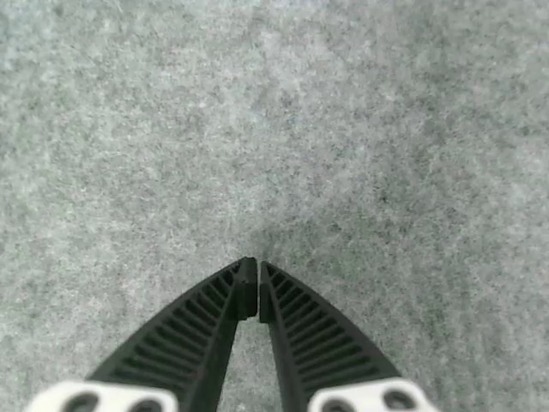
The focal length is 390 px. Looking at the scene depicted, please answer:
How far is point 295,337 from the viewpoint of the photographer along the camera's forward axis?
91 mm

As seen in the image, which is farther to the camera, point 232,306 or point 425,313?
point 425,313

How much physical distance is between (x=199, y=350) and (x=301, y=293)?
33 mm

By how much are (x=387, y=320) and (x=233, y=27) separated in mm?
122

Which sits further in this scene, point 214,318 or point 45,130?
point 45,130

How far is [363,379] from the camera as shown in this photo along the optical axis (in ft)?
0.255

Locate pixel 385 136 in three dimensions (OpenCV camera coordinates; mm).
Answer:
(38, -25, 141)

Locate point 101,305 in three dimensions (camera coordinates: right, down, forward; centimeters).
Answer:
(-6.4, 3.5, 13.8)

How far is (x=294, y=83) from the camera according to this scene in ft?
0.475

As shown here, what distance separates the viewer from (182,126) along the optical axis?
0.145 meters

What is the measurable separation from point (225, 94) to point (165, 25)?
0.036 metres

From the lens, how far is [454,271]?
135 millimetres

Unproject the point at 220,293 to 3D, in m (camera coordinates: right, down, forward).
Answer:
(-0.018, 0.025, 0.113)

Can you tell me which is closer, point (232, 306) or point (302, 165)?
point (232, 306)

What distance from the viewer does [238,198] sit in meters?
0.141

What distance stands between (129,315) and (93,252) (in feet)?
0.085

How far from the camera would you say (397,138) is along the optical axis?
0.141m

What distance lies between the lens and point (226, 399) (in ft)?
0.435

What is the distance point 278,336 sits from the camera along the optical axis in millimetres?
96

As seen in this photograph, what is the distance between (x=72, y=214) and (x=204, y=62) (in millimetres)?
75
